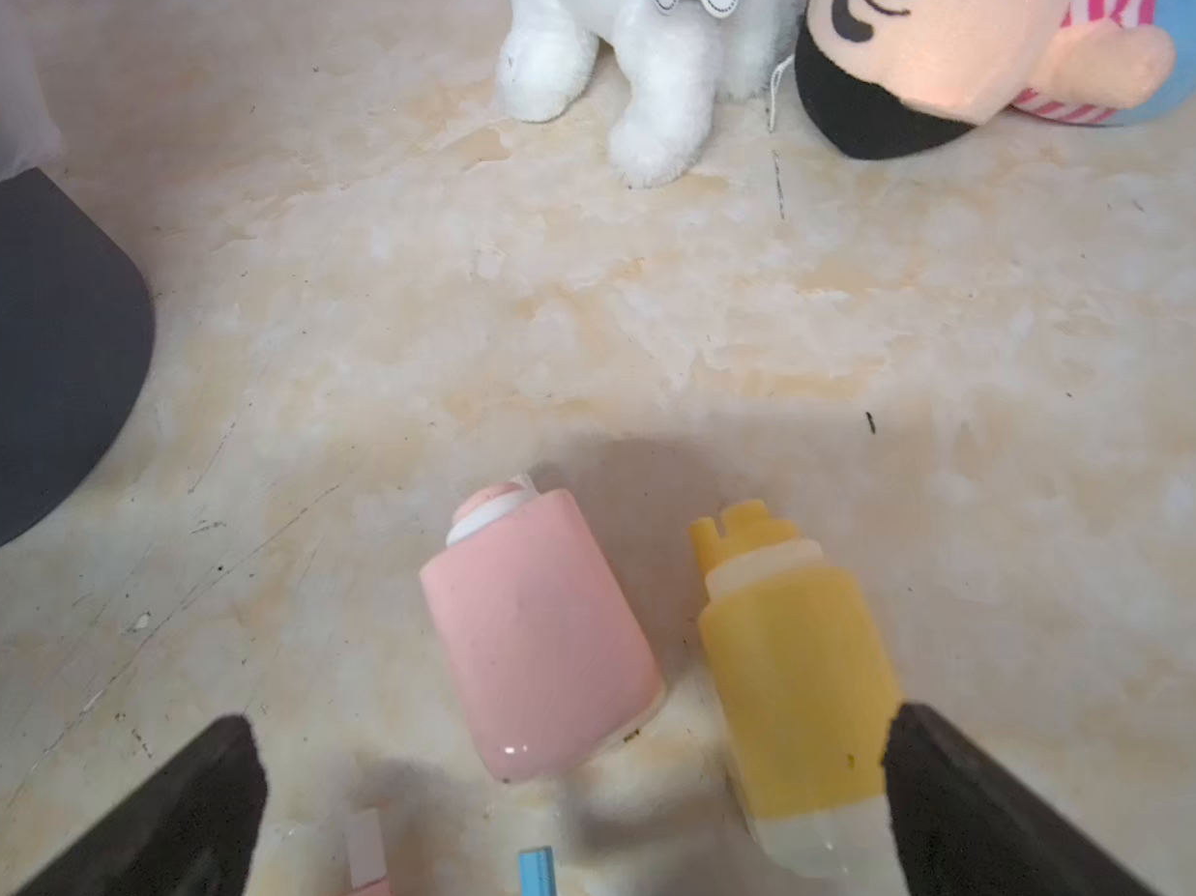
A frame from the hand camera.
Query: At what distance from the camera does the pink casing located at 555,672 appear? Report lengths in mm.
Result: 182
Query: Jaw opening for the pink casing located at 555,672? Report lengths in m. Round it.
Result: 0.05
